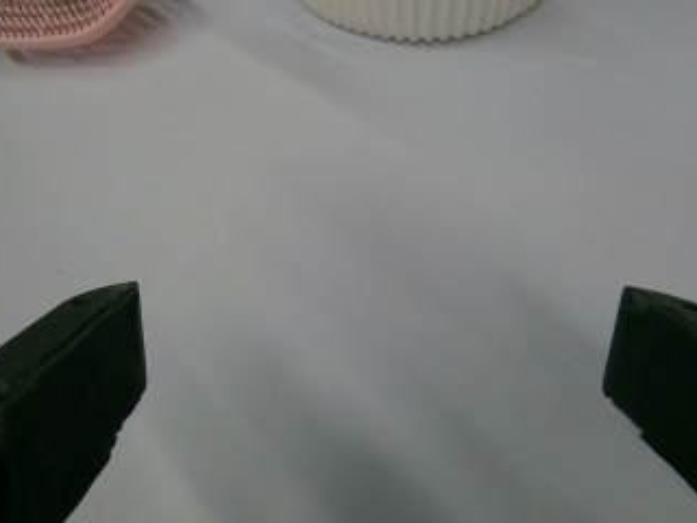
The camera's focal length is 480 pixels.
How far back from the lens is point x=192, y=325 in centimetres? Digits only.
15.8
Less than 25 cm from the camera: is that where point x=597, y=129 is?
yes
Which is the more distant of point x=227, y=49 and point x=484, y=293?
point x=227, y=49
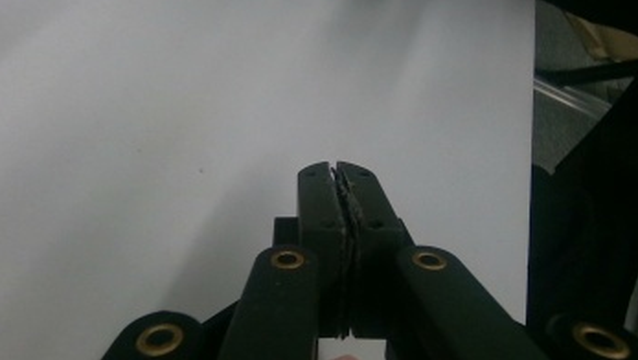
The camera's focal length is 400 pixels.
How far back from the lens is point x=541, y=136 in centimetres? Digits only.
127.5
Less than 10 cm from the camera: is that where point x=420, y=302 is?
yes
Which is the more distant of point x=388, y=186 and point x=30, y=155?
point x=388, y=186
